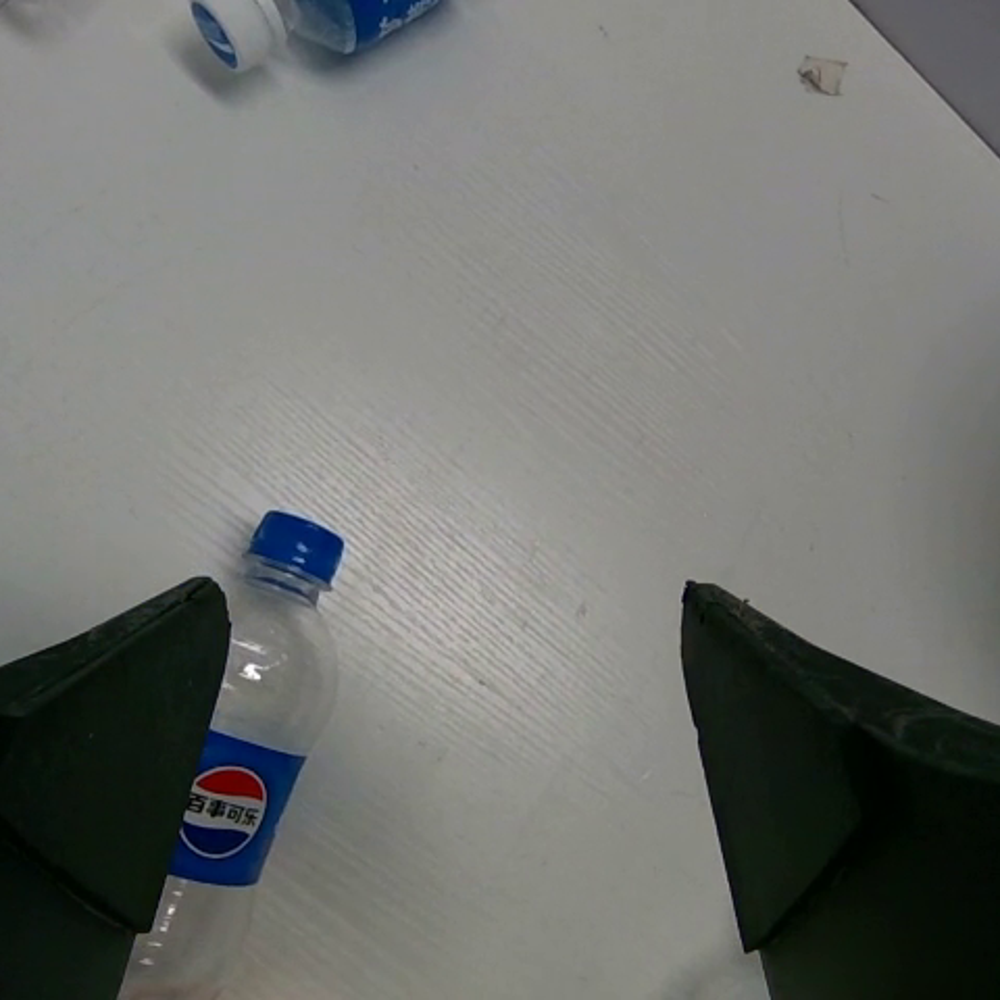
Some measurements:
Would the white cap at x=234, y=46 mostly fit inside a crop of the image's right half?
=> no
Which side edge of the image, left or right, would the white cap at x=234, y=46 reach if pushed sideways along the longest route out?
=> right
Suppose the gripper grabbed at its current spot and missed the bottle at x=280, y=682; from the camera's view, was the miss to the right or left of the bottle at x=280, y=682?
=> right
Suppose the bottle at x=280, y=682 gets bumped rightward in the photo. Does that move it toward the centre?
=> yes
